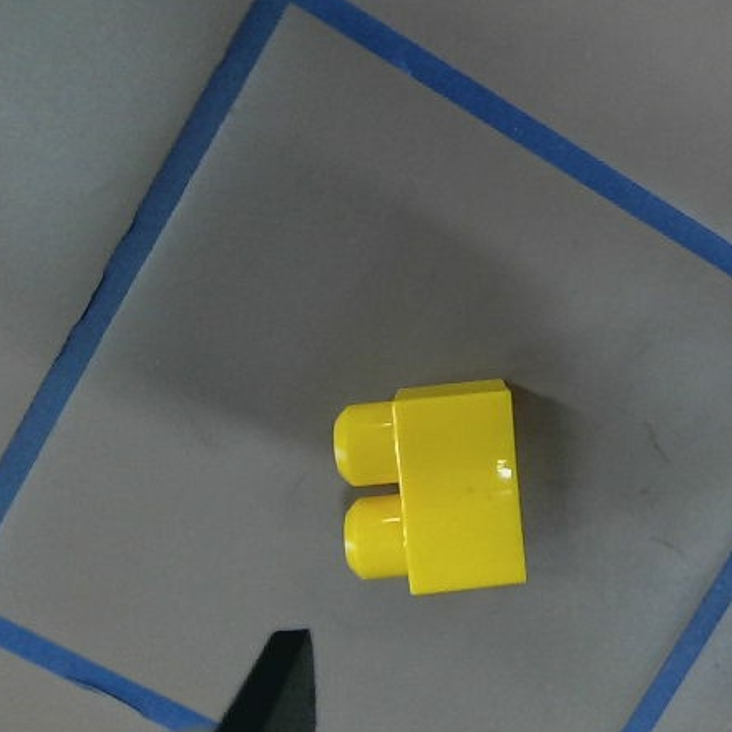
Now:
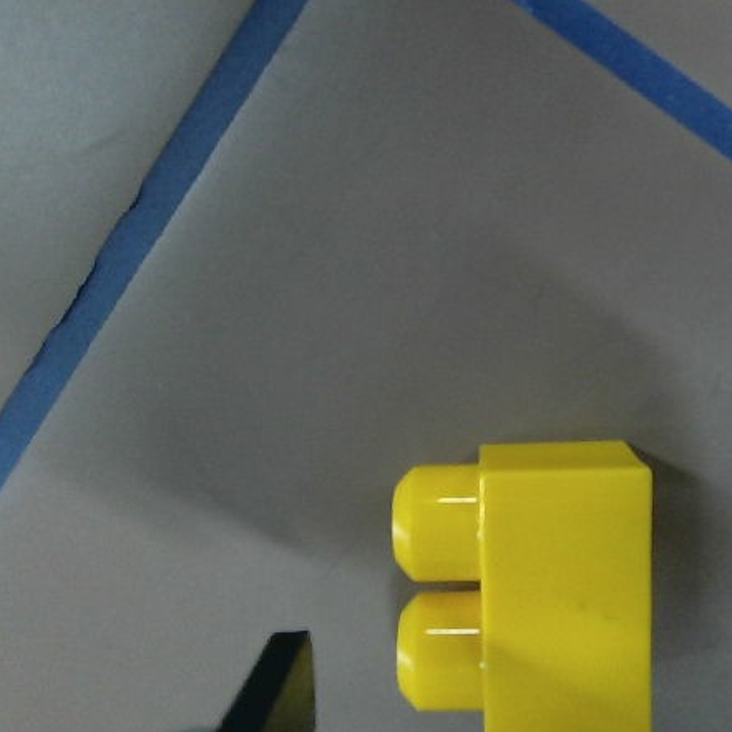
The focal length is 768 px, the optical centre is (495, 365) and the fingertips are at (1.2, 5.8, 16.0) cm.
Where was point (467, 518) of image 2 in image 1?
[386, 437]
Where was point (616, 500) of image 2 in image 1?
[489, 414]
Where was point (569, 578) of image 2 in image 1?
[461, 471]
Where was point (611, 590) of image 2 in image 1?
[490, 477]
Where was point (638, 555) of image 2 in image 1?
[508, 450]
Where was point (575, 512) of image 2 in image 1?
[462, 424]
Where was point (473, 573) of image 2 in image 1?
[394, 476]
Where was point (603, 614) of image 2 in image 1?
[485, 495]
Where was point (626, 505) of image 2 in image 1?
[496, 417]
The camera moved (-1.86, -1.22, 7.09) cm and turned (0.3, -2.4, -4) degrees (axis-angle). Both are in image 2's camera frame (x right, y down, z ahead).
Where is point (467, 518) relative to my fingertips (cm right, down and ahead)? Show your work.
In image 1: (386, 437)
Lens distortion: small
Corrected for the turn = (386, 437) rotated by (-0.3, 2.4, 4) degrees = (414, 434)
Parallax in y = 434 − 518 = -84 px
Pixels from centre = 434 − 365 = 69 px
Depth = (focal length × move down − pixels from centre × move ahead) ÷ parallax = (768 × (-1.22) − 69 × 7.09) ÷ (-84) = (-936.96 − 489.21) ÷ (-84) = -1426.17 ÷ (-84) = 17.0 cm
Right of the camera = (x − centre x) × depth ÷ focal length = (467 − 495) × 17.0 ÷ 768 = -0.6 cm
Down from the camera = (y − centre y) × depth ÷ focal length = (518 − 365) × 17.0 ÷ 768 = 3.4 cm
From the fingertips = (right, down, depth) − fingertips = (-0.6, 3.4, 17.0) − (1.2, 5.8, 16.0) = (-1.8, -2.4, 1.0) cm
Between the fingers? no
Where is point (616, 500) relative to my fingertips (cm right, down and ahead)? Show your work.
In image 1: (489, 414)
Lens distortion: small
Corrected for the turn = (489, 414) rotated by (-0.3, 2.4, 4) degrees = (518, 419)
Parallax in x = 518 − 616 = -98 px
Pixels from centre = 518 − 495 = 23 px
Depth = (focal length × move right − pixels from centre × move ahead) ÷ parallax = (768 × (-1.86) − 23 × 7.09) ÷ (-98) = (-1428.48 − 163.07) ÷ (-98) = -1591.55 ÷ (-98) = 16.2 cm
Right of the camera = (x − centre x) × depth ÷ focal length = (616 − 495) × 16.2 ÷ 768 = 2.6 cm
Down from the camera = (y − centre y) × depth ÷ focal length = (500 − 365) × 16.2 ÷ 768 = 2.8 cm
From the fingertips = (right, down, depth) − fingertips = (2.6, 2.8, 16.2) − (1.2, 5.8, 16.0) = (1.4, -3.0, 0.2) cm
Between the fingers? no
